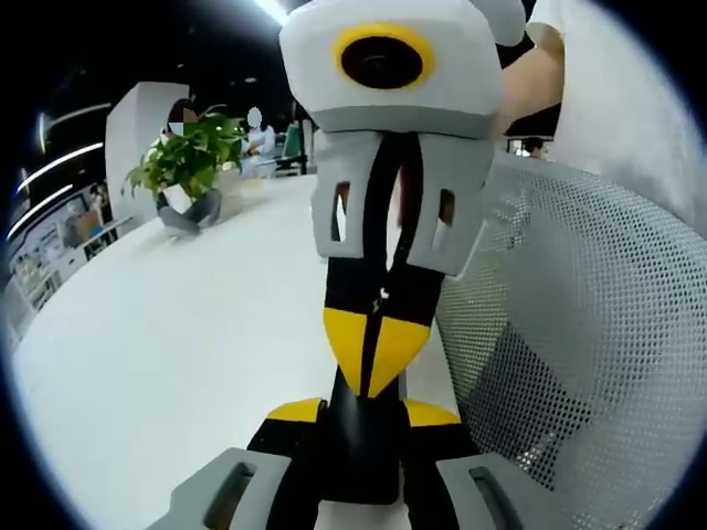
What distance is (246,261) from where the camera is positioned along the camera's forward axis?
0.289m

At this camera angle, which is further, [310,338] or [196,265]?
[196,265]

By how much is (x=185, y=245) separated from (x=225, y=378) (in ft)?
1.242

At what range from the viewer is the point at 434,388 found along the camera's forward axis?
13.3 centimetres

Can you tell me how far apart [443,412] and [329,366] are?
8.9 centimetres

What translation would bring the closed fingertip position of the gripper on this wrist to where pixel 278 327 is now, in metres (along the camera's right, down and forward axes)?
(-0.069, -0.014, 0.058)

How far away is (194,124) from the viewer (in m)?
0.372

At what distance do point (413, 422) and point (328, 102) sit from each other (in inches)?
4.89

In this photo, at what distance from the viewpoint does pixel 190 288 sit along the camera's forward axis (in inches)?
9.10

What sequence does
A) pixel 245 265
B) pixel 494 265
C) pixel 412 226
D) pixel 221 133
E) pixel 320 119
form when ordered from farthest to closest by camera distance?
pixel 221 133 > pixel 245 265 > pixel 494 265 > pixel 412 226 > pixel 320 119

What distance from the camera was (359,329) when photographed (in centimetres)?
10.2

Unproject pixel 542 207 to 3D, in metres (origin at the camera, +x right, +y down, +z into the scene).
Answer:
(0.135, -0.059, 0.133)

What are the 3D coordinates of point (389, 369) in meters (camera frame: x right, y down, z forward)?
(0.011, 0.039, 0.103)

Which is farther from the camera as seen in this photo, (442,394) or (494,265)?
(494,265)

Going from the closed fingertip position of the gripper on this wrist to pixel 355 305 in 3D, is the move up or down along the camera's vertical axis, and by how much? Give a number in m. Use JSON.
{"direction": "up", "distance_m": 0.041}

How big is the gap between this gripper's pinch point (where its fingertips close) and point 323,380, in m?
0.032

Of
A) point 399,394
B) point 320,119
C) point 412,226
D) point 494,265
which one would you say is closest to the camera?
point 320,119

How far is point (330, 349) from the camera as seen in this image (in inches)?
6.46

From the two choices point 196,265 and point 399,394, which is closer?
point 399,394

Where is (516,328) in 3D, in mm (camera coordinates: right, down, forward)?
(102, 30, 132)

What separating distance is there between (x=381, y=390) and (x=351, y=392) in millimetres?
16

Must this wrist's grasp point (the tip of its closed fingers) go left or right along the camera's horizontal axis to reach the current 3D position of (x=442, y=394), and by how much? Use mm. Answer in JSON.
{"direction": "right", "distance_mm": 50}

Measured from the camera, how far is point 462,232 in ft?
0.286

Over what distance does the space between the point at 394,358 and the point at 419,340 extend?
1.4 cm

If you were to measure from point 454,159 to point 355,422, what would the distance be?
12.1 centimetres

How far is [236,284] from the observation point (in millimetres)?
239

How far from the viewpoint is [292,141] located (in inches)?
52.92
